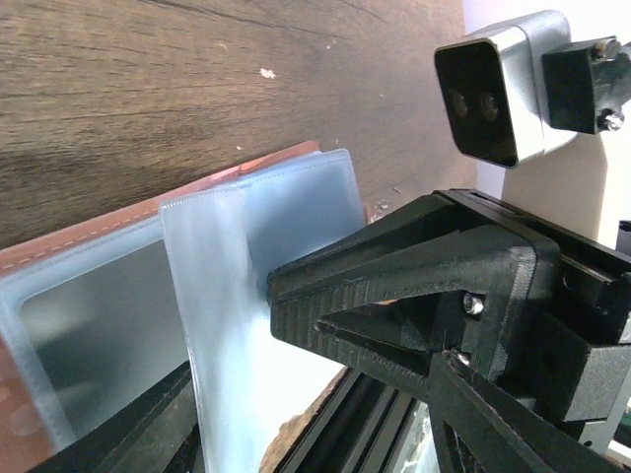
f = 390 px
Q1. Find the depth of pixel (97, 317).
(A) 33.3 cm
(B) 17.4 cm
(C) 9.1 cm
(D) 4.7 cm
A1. C

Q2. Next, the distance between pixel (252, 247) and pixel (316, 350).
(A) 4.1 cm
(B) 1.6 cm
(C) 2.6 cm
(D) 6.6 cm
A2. A

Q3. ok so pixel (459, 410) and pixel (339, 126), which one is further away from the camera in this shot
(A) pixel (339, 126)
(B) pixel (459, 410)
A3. A

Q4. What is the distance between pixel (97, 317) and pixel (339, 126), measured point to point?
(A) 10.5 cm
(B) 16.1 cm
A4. B

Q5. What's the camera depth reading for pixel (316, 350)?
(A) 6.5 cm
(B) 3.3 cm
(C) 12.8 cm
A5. C

